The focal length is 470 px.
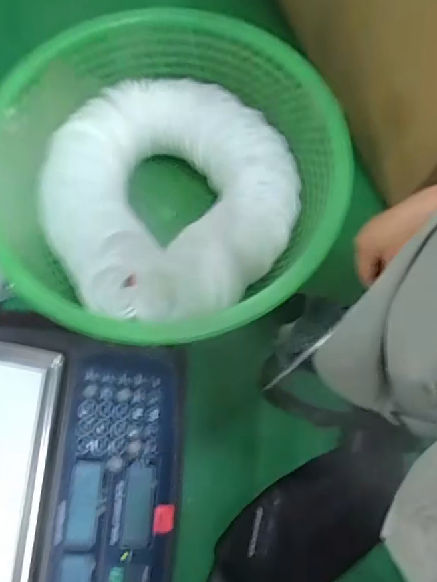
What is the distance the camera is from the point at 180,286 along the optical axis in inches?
20.95

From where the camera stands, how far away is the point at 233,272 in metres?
0.54

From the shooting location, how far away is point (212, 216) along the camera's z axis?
0.59m

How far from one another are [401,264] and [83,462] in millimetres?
349

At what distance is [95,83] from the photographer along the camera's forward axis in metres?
0.67

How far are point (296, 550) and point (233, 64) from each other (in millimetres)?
600

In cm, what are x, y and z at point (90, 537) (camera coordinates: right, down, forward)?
(-12.6, 24.3, 44.5)

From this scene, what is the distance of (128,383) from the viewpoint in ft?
1.65

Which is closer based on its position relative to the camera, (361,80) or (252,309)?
(252,309)

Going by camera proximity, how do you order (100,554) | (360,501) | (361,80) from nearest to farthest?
(100,554) → (360,501) → (361,80)

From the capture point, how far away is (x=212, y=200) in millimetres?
701

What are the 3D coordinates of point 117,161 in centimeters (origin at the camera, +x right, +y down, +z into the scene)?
(-13.2, -16.9, 61.9)

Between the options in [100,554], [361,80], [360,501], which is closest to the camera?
[100,554]

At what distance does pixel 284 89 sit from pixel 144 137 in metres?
0.19

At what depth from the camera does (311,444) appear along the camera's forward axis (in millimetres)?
658

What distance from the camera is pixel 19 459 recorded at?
44.8 cm

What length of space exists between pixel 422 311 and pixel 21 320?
0.48m

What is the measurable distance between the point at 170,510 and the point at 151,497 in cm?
2.6

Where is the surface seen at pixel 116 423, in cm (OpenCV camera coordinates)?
(-10.8, 14.0, 48.7)

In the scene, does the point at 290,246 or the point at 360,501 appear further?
the point at 290,246

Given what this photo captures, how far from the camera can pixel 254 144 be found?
2.034 feet

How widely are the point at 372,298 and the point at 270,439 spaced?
34.1 centimetres
